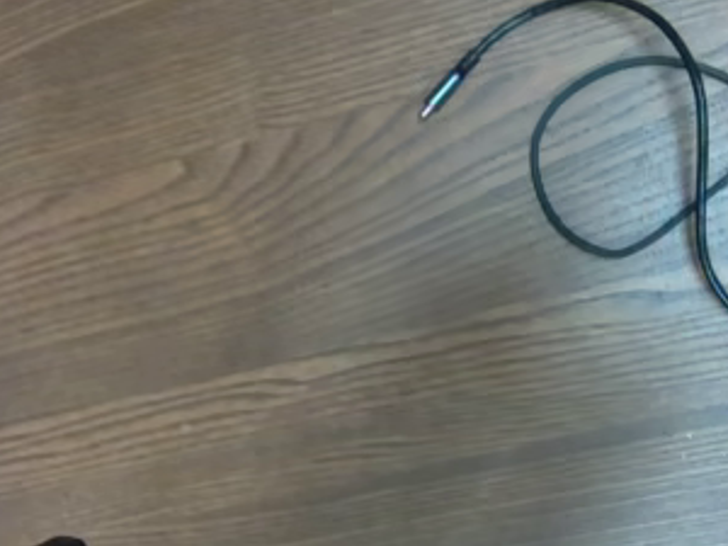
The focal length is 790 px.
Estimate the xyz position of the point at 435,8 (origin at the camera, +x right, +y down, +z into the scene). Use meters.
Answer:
(0.039, -0.139, 0.419)

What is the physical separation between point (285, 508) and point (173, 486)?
6.6 cm

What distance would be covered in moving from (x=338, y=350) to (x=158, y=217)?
0.13 m

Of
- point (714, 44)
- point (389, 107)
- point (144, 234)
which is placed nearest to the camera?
point (714, 44)

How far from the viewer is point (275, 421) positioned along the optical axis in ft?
1.46

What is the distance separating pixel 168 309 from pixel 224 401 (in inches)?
2.37

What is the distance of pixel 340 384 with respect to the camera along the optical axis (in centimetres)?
43.3

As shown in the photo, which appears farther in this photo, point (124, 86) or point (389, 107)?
point (124, 86)

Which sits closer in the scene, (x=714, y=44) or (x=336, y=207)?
(x=714, y=44)

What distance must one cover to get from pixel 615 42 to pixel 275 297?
0.736 ft

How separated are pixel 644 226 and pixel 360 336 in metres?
0.16

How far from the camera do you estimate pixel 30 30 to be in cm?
48.6

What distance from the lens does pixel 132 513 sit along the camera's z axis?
0.47 metres

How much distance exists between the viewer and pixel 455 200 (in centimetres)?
41.5

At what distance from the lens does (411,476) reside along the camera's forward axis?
422mm

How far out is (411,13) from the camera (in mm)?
423

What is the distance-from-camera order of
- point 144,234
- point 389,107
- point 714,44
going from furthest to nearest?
1. point 144,234
2. point 389,107
3. point 714,44

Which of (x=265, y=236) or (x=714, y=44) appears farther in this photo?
(x=265, y=236)

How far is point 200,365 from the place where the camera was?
0.46 meters

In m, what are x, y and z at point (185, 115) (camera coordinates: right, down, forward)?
(-0.095, -0.086, 0.459)

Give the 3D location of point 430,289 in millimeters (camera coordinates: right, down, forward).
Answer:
(36, 9, 419)

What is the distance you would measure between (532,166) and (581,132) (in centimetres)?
3.0

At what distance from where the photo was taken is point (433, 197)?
1.374ft
